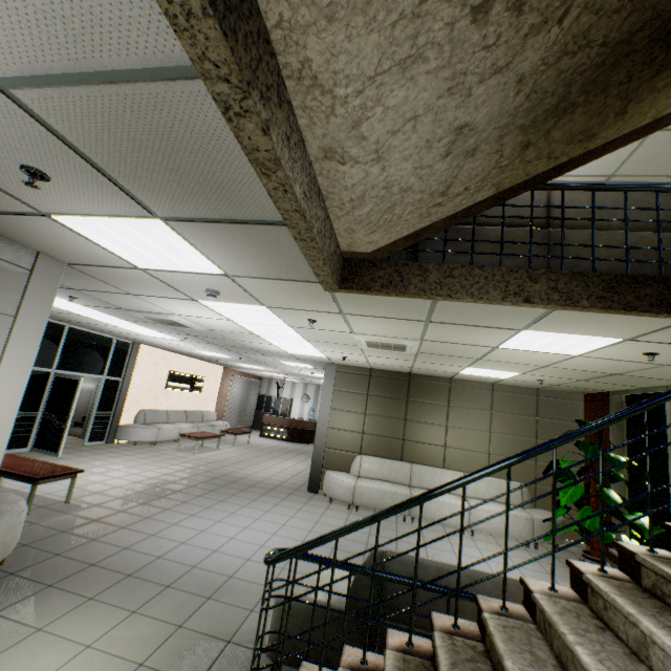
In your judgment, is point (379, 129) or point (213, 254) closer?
point (379, 129)

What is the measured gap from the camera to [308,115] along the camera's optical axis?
62.2 inches

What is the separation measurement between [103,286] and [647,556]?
19.4 ft

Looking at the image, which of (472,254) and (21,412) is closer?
(472,254)

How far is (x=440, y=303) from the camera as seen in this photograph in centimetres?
321

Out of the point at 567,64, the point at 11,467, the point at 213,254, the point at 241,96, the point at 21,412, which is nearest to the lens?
the point at 241,96

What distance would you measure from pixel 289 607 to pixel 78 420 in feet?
47.1

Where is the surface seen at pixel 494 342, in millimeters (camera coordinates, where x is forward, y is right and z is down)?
(4355, 2062, 88)

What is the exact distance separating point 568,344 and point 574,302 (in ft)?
5.43

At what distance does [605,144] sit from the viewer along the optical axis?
2742mm

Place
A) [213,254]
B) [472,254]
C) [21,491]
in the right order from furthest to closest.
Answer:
[21,491] > [472,254] > [213,254]

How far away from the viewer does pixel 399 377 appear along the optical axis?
8.68m

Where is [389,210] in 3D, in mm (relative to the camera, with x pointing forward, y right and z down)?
(2398, 386, -896)

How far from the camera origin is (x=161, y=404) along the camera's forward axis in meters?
12.8

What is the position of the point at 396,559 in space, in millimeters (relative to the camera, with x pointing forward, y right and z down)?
(2738, 501, 1827)

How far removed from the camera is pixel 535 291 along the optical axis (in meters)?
2.67

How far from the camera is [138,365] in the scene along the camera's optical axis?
37.8 feet

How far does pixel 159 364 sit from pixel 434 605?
12.3 meters

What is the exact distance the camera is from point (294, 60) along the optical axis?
133 cm

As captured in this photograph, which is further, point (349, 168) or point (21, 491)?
point (21, 491)

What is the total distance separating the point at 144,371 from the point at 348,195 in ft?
39.3

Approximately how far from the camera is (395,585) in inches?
106

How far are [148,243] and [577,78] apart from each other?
3165 millimetres
